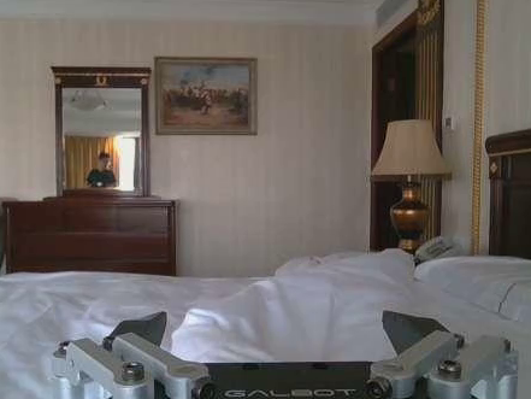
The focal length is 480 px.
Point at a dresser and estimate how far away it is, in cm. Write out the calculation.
Pixel: (116, 235)
Opposite edges: (7, 236), (175, 236)
Span in the image = 175 - 7 = 168 px
Actual span ~ 113.0 cm
Depth = focal length * actual span / span in the image = 480 * 113.0 / 168 = 322.9 cm
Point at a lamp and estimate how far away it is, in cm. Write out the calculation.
Pixel: (409, 157)
Opposite edges: (393, 225), (427, 121)
Span in the image = sqrt((427 - 393)**2 + (225 - 121)**2) = 109 px
Actual span ~ 58.6 cm
Depth = focal length * actual span / span in the image = 480 * 58.6 / 109 = 258.1 cm
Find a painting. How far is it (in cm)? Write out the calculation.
Pixel: (206, 94)
Opposite edges: (155, 96), (255, 96)
Span in the image = 255 - 155 = 100 px
Actual span ~ 78.4 cm
Depth = focal length * actual span / span in the image = 480 * 78.4 / 100 = 376.3 cm
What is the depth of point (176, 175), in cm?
375.5
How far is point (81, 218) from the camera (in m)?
3.242
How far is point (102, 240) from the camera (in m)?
3.258
